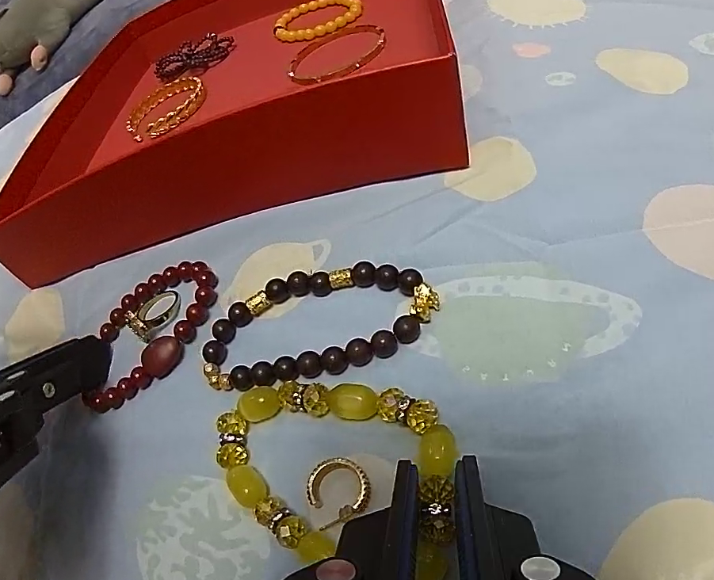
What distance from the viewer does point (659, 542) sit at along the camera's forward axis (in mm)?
91

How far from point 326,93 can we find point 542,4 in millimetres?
188

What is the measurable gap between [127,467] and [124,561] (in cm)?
3.3

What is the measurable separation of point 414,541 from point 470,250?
0.099 m

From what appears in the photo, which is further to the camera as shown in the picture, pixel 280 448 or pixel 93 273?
pixel 93 273

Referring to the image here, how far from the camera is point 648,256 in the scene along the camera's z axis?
136mm

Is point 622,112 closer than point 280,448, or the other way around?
point 280,448

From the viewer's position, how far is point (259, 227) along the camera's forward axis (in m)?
0.194

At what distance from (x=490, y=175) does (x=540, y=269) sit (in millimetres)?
47

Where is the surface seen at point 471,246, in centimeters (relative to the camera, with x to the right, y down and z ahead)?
(3.7, -1.5, 15.7)

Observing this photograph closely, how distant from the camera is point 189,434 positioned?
0.497 feet

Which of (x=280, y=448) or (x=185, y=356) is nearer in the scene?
(x=280, y=448)

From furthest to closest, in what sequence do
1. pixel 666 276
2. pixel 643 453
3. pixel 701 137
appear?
pixel 701 137 → pixel 666 276 → pixel 643 453

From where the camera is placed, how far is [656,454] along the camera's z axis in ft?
0.340

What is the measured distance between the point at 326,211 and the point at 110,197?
3.64 inches

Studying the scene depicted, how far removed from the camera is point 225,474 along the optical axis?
0.139 m

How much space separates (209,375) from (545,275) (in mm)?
114

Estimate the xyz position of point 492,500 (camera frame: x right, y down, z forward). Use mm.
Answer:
(33, 53, 112)

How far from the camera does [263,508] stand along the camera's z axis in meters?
0.128

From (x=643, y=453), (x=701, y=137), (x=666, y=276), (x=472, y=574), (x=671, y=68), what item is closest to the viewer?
(x=472, y=574)

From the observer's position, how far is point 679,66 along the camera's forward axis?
187 mm

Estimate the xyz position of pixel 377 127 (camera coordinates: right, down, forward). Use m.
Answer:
(0.006, -0.056, 0.164)

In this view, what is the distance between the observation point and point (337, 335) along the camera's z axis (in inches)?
6.07
